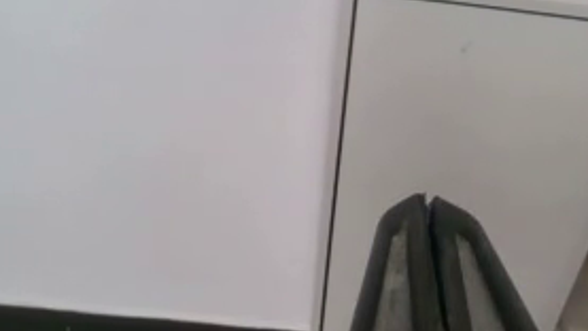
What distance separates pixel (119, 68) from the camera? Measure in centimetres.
98.6 cm

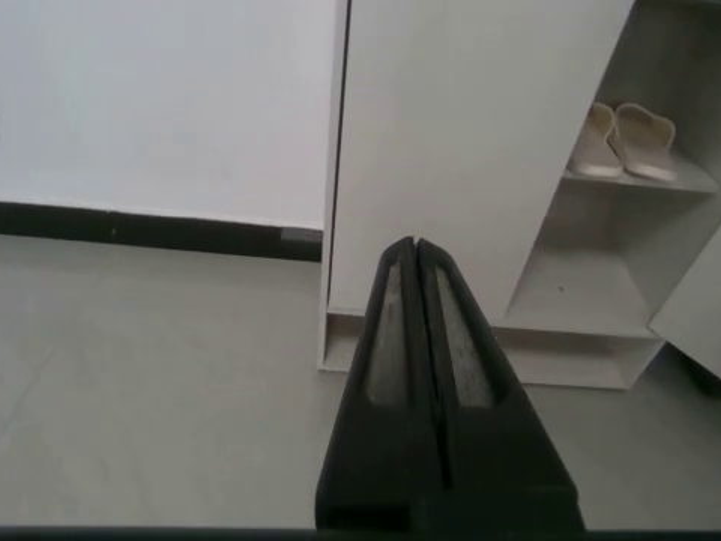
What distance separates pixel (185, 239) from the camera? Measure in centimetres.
102.4 cm

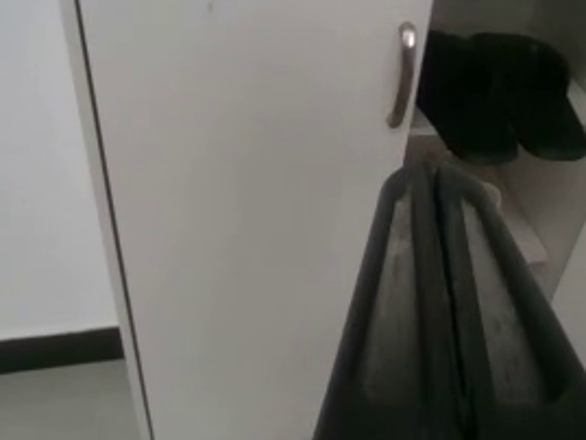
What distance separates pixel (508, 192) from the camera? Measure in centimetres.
102.6 cm

